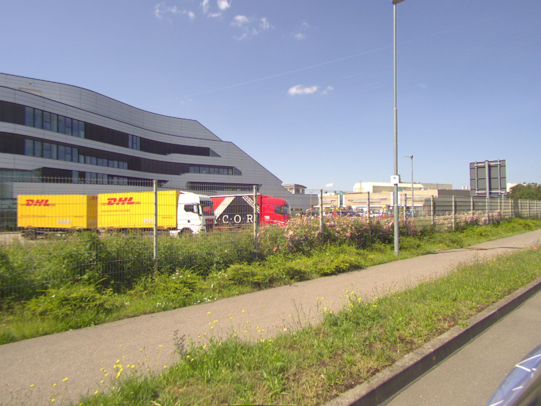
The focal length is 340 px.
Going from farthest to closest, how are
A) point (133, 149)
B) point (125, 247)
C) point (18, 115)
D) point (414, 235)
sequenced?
point (133, 149) → point (18, 115) → point (414, 235) → point (125, 247)

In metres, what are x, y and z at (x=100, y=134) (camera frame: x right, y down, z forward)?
(-29.91, -11.63, 57.79)

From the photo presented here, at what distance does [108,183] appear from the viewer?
52.8 meters

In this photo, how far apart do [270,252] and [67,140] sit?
54713mm

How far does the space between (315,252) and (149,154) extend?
66.5m

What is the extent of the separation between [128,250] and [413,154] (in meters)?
21.3

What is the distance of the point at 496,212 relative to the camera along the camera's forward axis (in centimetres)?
2065

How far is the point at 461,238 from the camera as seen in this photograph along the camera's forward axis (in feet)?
45.2

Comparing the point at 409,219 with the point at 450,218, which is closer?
the point at 409,219

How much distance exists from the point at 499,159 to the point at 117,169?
5796cm

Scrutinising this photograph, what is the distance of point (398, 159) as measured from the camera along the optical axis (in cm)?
1081

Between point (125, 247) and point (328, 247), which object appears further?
point (328, 247)

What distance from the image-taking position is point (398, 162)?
425 inches

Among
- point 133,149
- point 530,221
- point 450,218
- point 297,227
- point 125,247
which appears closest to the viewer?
point 125,247

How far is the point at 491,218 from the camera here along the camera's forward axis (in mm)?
20292

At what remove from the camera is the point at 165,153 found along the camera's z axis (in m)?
72.8

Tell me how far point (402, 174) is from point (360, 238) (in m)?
2.36

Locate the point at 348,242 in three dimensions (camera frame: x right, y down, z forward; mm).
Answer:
(2453, 1186, 10691)

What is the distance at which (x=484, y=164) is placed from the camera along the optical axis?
951 inches

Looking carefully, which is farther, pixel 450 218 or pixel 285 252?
pixel 450 218

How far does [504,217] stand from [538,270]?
17.6 m

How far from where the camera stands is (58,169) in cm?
5029

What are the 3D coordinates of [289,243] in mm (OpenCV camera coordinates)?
(508, 1020, 8933)
